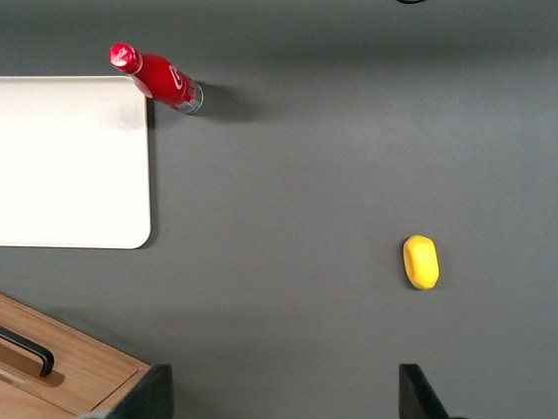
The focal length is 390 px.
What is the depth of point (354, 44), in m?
0.565
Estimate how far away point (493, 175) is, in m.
0.578
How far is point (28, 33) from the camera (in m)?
0.583
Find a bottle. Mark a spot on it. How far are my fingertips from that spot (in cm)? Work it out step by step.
Where the fingertips would meet: at (281, 372), depth ~ 15.5 cm
Bottle: at (155, 77), depth ~ 45.7 cm
Forward = object depth - fingertip depth = 45.7 - 15.5 = 30.2 cm
Right of the fingertips ~ -17.0 cm
Down from the fingertips ~ -24.8 cm
Distance = sqrt(forward**2 + right**2 + down**2) = sqrt(30.2**2 + (-17.0)**2 + (-24.8)**2) = 42.6 cm
